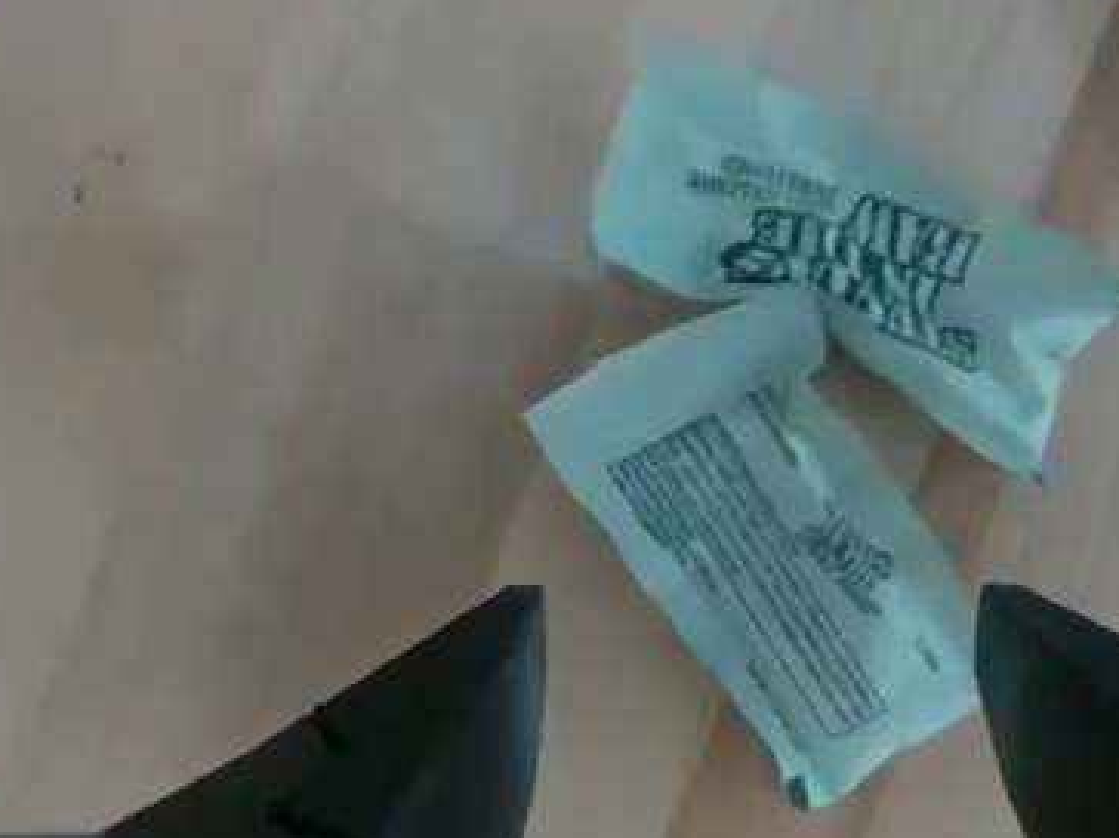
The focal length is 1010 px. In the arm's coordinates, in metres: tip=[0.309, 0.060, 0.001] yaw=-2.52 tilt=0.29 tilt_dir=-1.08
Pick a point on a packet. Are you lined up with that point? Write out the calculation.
Packet: at (741, 494)
Spot straight below the gripper: (780, 627)
Gap right in the image ≈ -0.005 m
Gap up in the image ≈ 0.014 m
Image right, in the arm's axes = (cos(yaw), sin(yaw)) = (cos(-2.52), sin(-2.52)) = (-0.813, -0.582)
Image up, in the arm's axes = (-sin(yaw), cos(yaw)) = (0.582, -0.813)
Move = gap right · image right + gap up · image up = -0.005 · (-0.813, -0.582) + 0.014 · (0.582, -0.813) = (0.012, -0.008) m
Goal = tip + move = (0.309, 0.060) + (0.012, -0.008) = (0.321, 0.052) m
Length of the move = √(0.012² + (-0.008)²) = 0.014 m
Lined up (within 0.02 m)? 0.014 < 0.02, so yes
